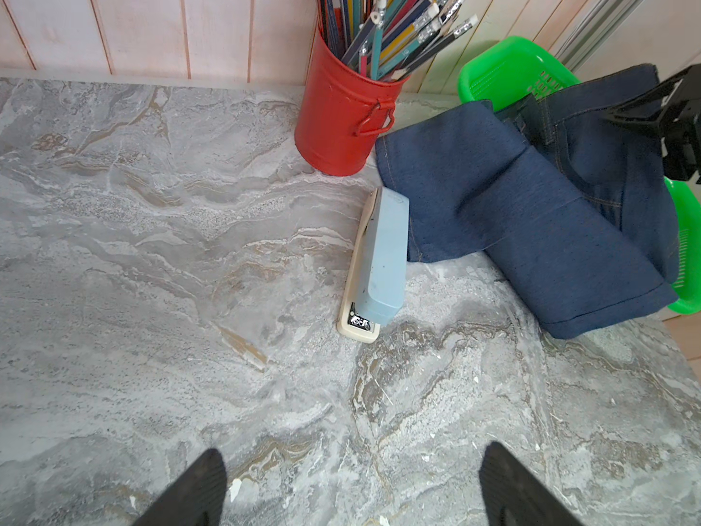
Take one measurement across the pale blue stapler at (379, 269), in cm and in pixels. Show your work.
Real size ≈ 14.0 cm
Edges: (362, 342), (398, 193)
Apparent size = √((398 − 362)² + (342 − 193)²) = 153 px
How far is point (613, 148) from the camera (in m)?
0.351
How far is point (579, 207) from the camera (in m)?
0.330
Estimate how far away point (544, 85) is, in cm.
49.0
